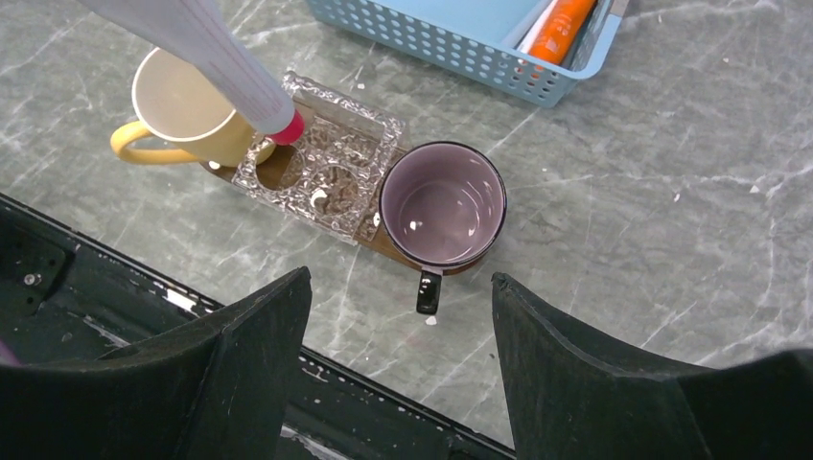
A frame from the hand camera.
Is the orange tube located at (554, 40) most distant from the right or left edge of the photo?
Left.

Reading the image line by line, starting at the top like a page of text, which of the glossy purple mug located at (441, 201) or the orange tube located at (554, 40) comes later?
The glossy purple mug.

